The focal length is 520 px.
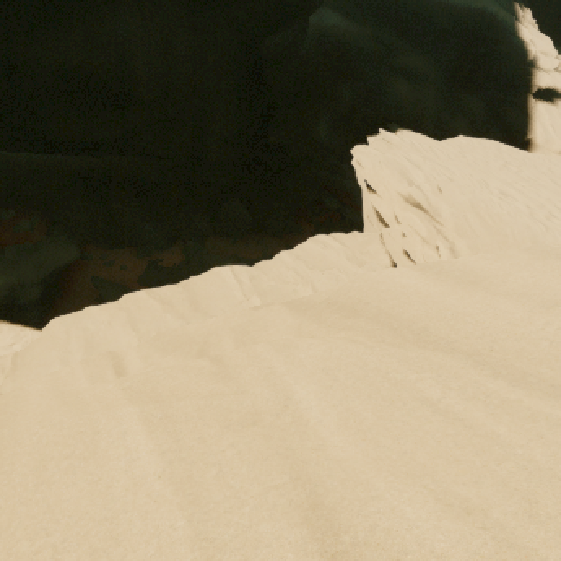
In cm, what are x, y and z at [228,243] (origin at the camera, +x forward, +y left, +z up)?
(2536, 252, 189)

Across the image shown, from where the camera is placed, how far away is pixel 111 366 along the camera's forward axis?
19.3ft

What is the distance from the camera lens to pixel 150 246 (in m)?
23.5

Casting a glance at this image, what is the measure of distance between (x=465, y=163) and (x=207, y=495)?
1455 centimetres

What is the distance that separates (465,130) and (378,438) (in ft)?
80.8

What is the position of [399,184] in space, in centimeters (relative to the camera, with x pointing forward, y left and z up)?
(1264, -294, 239)

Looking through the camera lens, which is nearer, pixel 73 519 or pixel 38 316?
pixel 73 519

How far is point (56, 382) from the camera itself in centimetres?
600

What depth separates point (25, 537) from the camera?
9.57ft

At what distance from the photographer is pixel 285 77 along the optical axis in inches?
921

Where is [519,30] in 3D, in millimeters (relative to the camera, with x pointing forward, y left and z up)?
(26852, -12884, 13519)

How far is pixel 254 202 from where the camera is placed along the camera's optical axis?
26.9m

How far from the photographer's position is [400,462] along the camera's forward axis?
2481 mm

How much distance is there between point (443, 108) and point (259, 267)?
1510 cm

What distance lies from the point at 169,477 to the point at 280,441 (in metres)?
0.61

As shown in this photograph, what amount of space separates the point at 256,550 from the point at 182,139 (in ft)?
70.3

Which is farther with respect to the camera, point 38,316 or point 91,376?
point 38,316

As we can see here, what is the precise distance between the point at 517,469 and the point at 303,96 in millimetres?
22850

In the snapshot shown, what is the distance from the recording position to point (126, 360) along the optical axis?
5.89m

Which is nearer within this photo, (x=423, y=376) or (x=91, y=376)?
(x=423, y=376)

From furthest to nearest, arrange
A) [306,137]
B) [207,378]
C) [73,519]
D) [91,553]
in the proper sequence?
[306,137] → [207,378] → [73,519] → [91,553]

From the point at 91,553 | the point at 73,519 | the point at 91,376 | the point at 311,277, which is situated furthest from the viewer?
the point at 311,277

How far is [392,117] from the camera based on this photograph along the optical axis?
21828 millimetres
